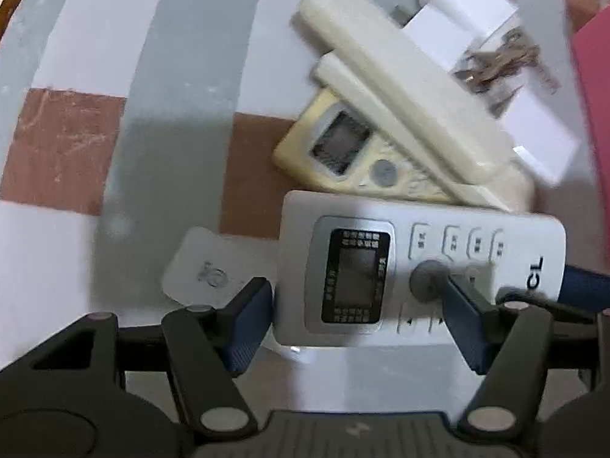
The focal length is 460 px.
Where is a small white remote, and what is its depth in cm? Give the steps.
Location: (364, 268)
Endpoints: (414, 344), (426, 203)
Apparent span = √((426 - 414)² + (344 - 203)²) = 142 px
True span ≈ 5.0 cm
Distance from the camera = focal length × true span / apparent span = 460 × 5.0 / 142 = 16.2 cm
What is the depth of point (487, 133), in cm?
22.5
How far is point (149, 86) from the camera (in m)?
0.238
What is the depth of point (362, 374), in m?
0.224
